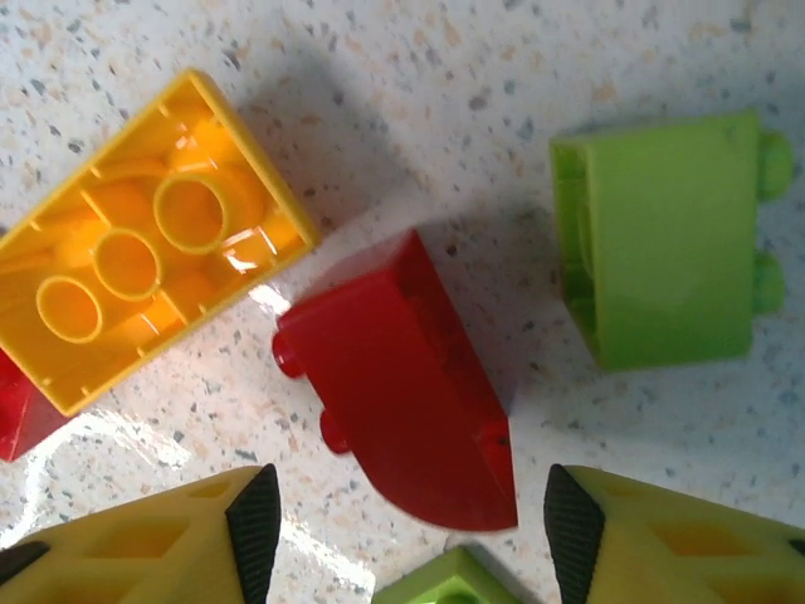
Relative to the red rounded lego at (403, 403), the orange-yellow brick at (150, 290) is on the left in the image.
The orange-yellow brick at (150, 290), when compared with the lime brick at (660, 247) in the photo, sits on the left.
Vertical direction in the photo, the lime brick at (660, 247) to the red rounded lego at (403, 403): down.
Along the image's vertical axis, the orange-yellow brick at (150, 290) is displaced from the red rounded lego at (403, 403) in this direction: up.
